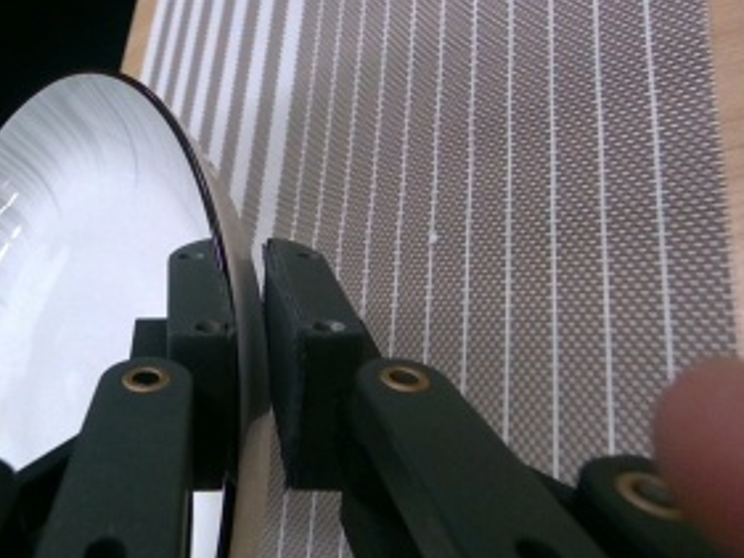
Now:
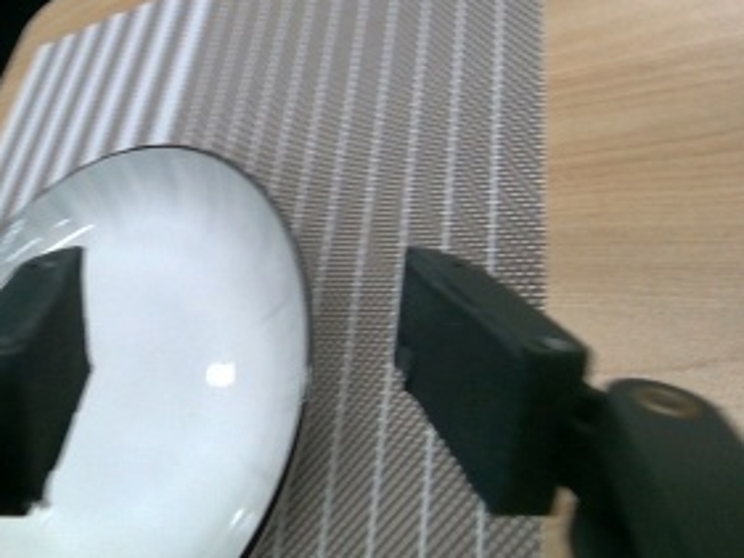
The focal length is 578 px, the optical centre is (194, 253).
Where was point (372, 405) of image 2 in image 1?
[537, 208]
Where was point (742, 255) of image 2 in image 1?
out of view
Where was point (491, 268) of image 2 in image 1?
[644, 61]
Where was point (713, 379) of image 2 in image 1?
out of view
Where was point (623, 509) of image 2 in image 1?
on the gripper
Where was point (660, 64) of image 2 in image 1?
out of view
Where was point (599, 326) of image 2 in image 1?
out of view
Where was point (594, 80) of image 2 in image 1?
out of view
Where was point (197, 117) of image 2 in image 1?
[323, 13]
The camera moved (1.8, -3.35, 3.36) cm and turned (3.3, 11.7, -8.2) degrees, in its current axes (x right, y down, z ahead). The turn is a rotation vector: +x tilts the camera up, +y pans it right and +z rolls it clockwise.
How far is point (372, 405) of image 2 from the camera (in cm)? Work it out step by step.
In image 1: (537, 208)
Lens distortion: small
With the camera's turn undone = (537, 208) rotated by (-3.3, -11.7, 8.2) degrees = (393, 281)
Shift in y = 281 - 405 = -124 px
Pixels from centre = 281 - 253 = 28 px
Depth = (focal length × move down - pixels from centre × move ahead) / shift = (578 × (-3.35) - 28 × 3.36) / (-124) = (-1936.3 - 94.08) / (-124) = -2030.38 / (-124) = 16.4 cm
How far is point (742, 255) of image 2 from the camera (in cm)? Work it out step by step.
In image 1: out of view, so can't triangulate
Depth ≈ 13.1 cm
